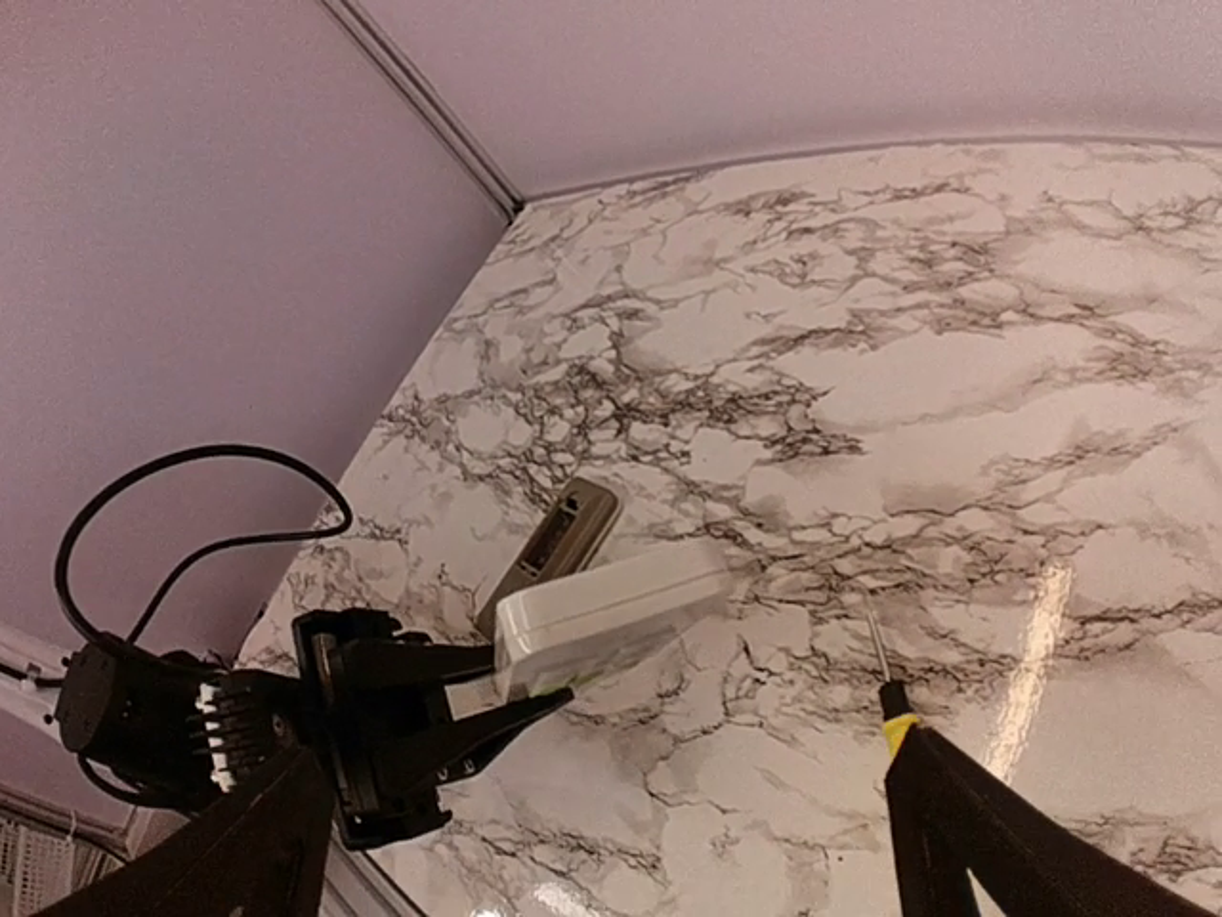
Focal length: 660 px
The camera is 33.2cm above the work surface.
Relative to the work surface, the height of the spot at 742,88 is 6.9cm.
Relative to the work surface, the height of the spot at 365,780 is 16.9cm.
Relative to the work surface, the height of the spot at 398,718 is 15.9cm.
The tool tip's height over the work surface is 24.1cm.
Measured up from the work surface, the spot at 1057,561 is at 0.0cm.
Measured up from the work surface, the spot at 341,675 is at 18.4cm.
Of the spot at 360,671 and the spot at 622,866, the spot at 360,671 is higher.
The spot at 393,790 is 16.3cm above the work surface.
